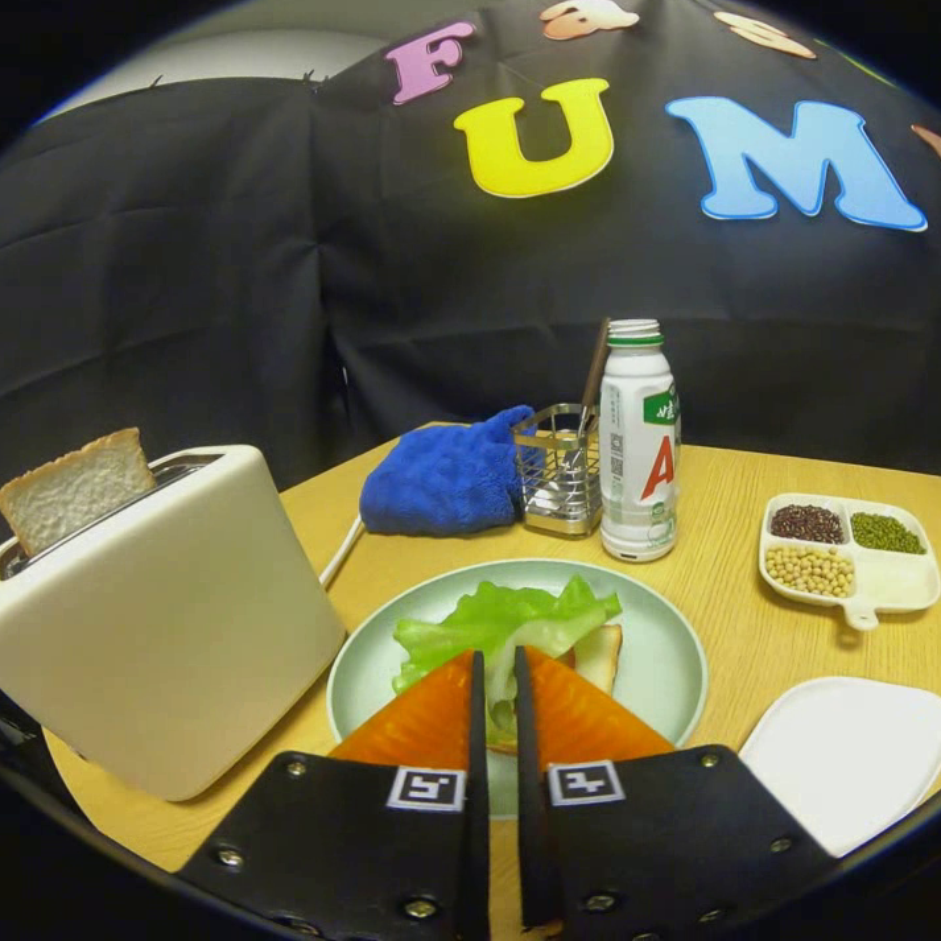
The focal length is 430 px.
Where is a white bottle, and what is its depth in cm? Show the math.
Position in the image: (639, 446)
Opposite edges: (598, 440), (679, 440)
Apparent size = 679 - 598 = 81 px
True size ≈ 5.9 cm
Depth = focal length * true size / apparent size = 430 * 5.9 / 81 = 31.3 cm
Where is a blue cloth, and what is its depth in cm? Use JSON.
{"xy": [445, 482], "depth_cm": 42.4}
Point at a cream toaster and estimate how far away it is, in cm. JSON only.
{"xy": [168, 624], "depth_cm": 14.6}
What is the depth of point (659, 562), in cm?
33.1
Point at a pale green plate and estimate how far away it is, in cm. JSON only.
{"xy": [672, 657], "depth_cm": 20.9}
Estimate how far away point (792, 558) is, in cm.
26.9
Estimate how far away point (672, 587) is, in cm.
29.8
